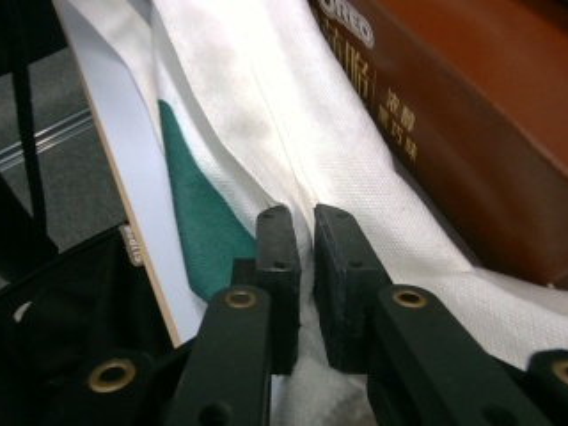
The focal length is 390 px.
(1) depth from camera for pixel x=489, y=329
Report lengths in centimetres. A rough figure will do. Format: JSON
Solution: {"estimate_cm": 8}
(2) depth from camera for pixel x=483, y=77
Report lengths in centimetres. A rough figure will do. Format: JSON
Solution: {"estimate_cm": 10}
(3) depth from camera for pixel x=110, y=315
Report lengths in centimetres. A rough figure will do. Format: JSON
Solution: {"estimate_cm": 21}
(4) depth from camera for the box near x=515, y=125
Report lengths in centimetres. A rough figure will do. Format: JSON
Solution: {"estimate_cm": 9}
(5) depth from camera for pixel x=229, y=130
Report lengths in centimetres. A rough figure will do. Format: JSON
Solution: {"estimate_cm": 12}
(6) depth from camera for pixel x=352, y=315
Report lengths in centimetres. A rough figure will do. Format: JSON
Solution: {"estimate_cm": 8}
